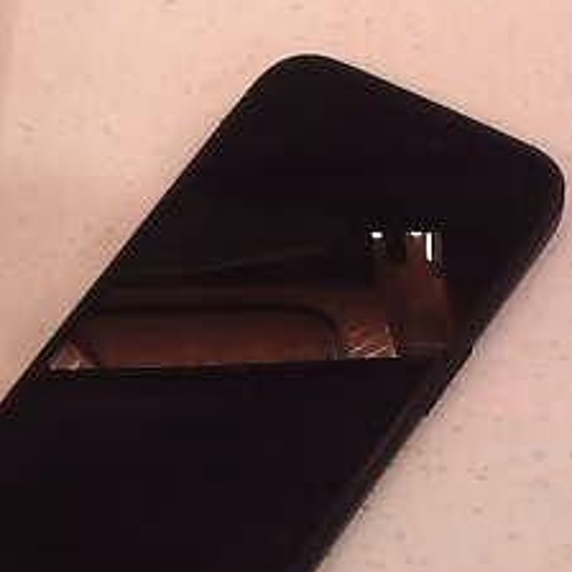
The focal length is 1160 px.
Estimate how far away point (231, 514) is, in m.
0.24
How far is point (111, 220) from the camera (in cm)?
29.5
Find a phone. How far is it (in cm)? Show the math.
Location: (151, 494)
Endpoints: (92, 286), (366, 492)
Size in pixels = √((366 − 92)² + (492 − 286)²) = 343 px
Real size ≈ 8.1 cm
Distance from the camera = focal length × real size ÷ size in pixels = 1160 × 8.1 ÷ 343 = 27.4 cm
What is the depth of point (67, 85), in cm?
31.7
